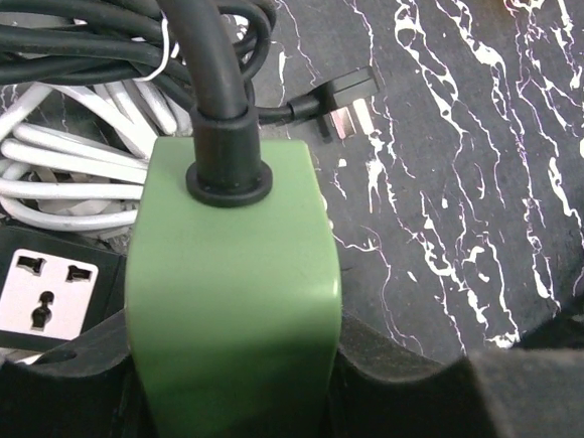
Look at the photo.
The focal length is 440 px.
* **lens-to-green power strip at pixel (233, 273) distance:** 7.5 cm.
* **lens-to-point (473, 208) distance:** 34.2 cm.
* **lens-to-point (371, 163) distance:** 29.9 cm.
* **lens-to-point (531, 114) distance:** 37.0 cm.
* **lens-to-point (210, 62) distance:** 7.2 cm.
